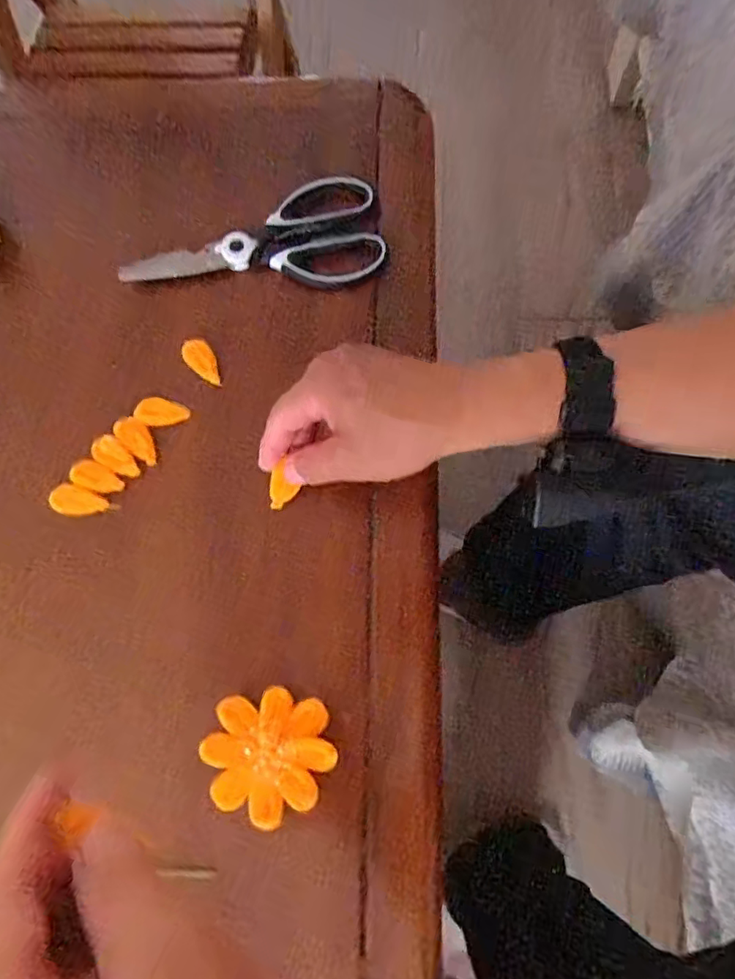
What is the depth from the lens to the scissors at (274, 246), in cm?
44.1
